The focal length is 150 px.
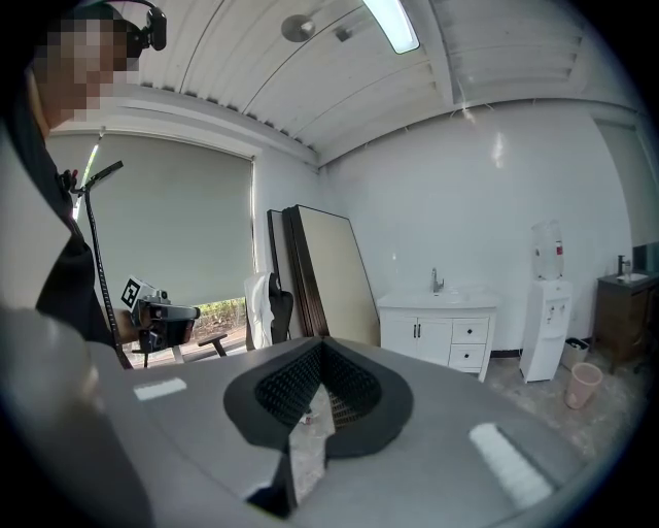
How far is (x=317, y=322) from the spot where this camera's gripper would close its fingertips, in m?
1.317

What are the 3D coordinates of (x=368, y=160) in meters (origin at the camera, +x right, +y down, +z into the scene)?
(0.550, -1.367, 1.869)

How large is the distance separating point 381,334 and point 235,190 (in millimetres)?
2186

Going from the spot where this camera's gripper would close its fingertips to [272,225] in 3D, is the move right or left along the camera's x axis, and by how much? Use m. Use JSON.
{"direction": "left", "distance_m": 0.553}

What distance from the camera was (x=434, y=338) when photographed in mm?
1100

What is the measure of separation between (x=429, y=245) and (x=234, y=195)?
2.217 meters

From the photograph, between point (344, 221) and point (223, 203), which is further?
point (344, 221)

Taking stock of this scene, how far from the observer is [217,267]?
1.360 m

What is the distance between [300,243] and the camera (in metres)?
1.431

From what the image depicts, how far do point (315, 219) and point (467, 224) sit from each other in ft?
5.182

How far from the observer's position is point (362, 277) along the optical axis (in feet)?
6.244

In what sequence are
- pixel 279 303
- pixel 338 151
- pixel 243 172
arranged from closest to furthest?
1. pixel 279 303
2. pixel 243 172
3. pixel 338 151

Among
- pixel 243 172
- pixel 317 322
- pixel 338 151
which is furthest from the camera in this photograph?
pixel 338 151

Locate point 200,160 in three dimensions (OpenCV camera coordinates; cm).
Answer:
(-133.8, -105.8, 119.2)

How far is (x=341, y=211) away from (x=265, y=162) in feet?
3.924

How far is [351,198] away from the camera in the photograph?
2.068 metres

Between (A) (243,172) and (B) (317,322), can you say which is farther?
(A) (243,172)

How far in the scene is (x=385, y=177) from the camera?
1752 millimetres

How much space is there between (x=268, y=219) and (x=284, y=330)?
1.114 meters

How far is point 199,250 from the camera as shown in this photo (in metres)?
1.230

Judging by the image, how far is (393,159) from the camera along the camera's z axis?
1659 mm

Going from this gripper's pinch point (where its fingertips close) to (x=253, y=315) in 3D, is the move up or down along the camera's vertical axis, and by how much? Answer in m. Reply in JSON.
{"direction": "down", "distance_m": 0.374}

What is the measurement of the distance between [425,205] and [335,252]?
1134mm

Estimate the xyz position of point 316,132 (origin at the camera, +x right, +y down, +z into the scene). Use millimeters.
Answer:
(-147, -1715, 1734)

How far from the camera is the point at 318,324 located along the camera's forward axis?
1.322 meters

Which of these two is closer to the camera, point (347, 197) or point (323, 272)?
point (323, 272)

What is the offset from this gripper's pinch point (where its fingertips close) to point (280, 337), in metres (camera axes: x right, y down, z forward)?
(-0.338, 0.510, 0.944)
